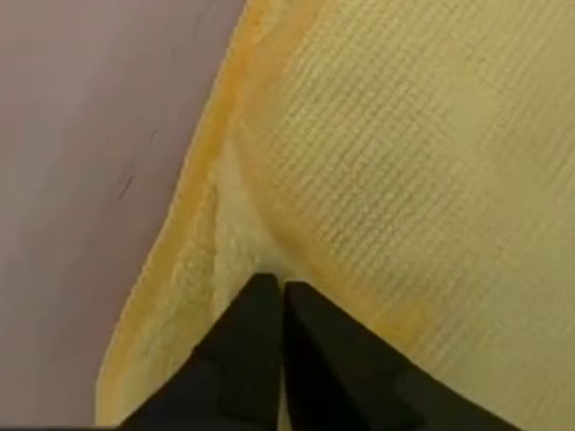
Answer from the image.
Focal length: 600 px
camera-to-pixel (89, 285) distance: 11.3 cm.
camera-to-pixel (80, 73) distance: 11.2 cm.
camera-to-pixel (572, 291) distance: 11.9 cm.
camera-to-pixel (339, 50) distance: 11.2 cm.
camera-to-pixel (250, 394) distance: 6.5 cm.
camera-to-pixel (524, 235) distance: 11.8 cm.
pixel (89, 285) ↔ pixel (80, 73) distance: 4.1 cm.
